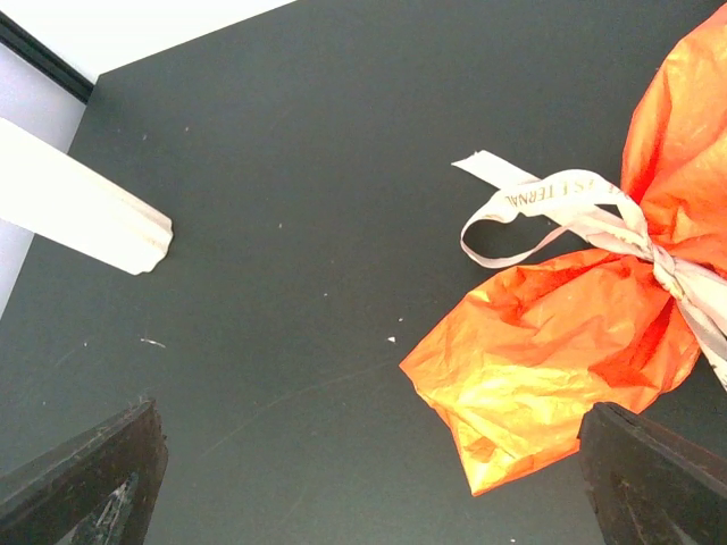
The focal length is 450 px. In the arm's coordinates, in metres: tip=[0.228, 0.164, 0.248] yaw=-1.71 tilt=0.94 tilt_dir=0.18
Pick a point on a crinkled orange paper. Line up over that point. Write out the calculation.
Crinkled orange paper: at (571, 332)
Where the gripper would land: (498, 457)
Gap right in the image ≈ 0.049 m
Gap up in the image ≈ 0.063 m
Image right, in the arm's axes = (cos(yaw), sin(yaw)) = (cos(-1.71), sin(-1.71)) = (-0.139, -0.990)
Image up, in the arm's axes = (-sin(yaw), cos(yaw)) = (0.990, -0.139)
Move = gap right × image right + gap up × image up = 0.049 × (-0.139, -0.990) + 0.063 × (0.990, -0.139) = (0.056, -0.057) m
Goal = tip + move = (0.228, 0.164) + (0.056, -0.057) = (0.284, 0.107) m
Distance to move = √(0.056² + (-0.057)²) = 0.080 m
Lined up already (within 0.02 m)? 0.080 ≥ 0.02, so no
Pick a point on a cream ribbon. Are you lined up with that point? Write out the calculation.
Cream ribbon: at (566, 198)
Where the gripper would land: (498, 457)
Gap right in the image ≈ 0.060 m
Gap up in the image ≈ 0.145 m
Image right, in the arm's axes = (cos(yaw), sin(yaw)) = (cos(-1.71), sin(-1.71)) = (-0.139, -0.990)
Image up, in the arm's axes = (-sin(yaw), cos(yaw)) = (0.990, -0.139)
Move = gap right × image right + gap up × image up = 0.060 × (-0.139, -0.990) + 0.145 × (0.990, -0.139) = (0.135, -0.080) m
Goal = tip + move = (0.228, 0.164) + (0.135, -0.080) = (0.363, 0.084) m
Distance to move = √(0.135² + (-0.080)²) = 0.157 m
Lined up (within 0.02 m)? 0.157 ≥ 0.02, so no
